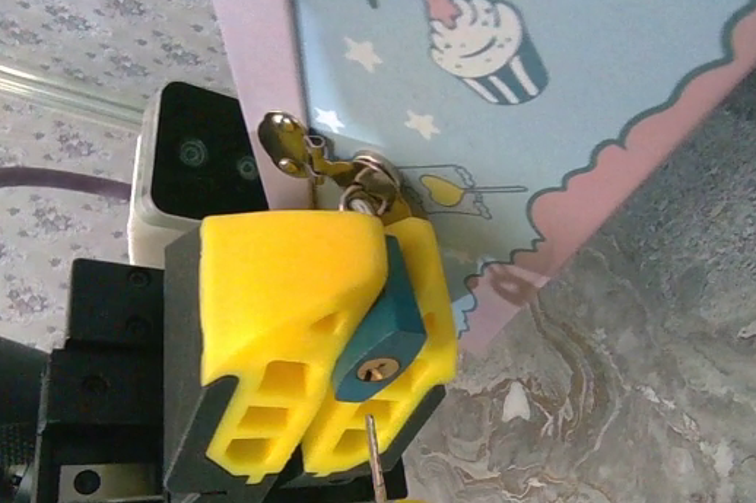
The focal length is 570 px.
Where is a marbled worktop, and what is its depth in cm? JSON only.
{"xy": [675, 452], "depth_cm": 16.3}
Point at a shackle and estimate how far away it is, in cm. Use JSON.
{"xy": [365, 187], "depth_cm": 10.8}
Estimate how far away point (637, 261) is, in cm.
19.4
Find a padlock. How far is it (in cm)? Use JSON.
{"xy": [396, 327], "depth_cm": 9.0}
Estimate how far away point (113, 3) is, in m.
0.63
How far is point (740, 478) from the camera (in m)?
0.14
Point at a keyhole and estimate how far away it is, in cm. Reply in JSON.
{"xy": [380, 368], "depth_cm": 9.9}
